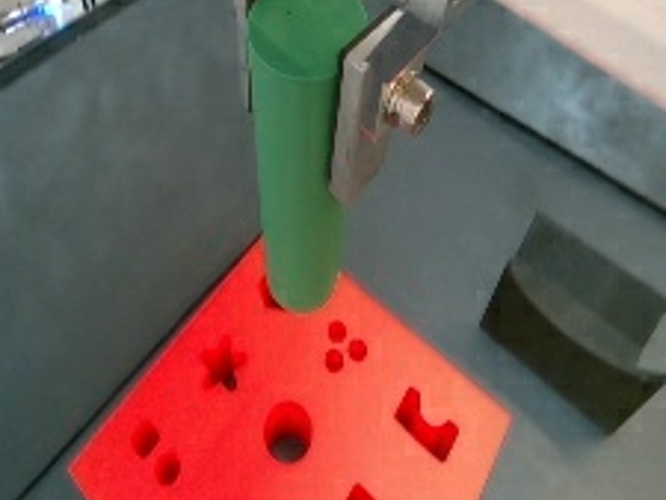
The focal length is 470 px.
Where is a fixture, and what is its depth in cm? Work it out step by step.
Location: (587, 315)
Edges: (538, 374), (624, 269)
Size in pixels = sqrt((624 - 538)^2 + (374 - 269)^2) = 136 px
True size ≈ 11.4 cm
Depth = focal length * true size / size in pixels = 470 * 11.4 / 136 = 39.4 cm
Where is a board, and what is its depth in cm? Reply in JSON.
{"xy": [176, 477], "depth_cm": 34.4}
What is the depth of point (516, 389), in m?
0.403
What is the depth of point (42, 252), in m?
0.374
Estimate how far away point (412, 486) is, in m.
0.317
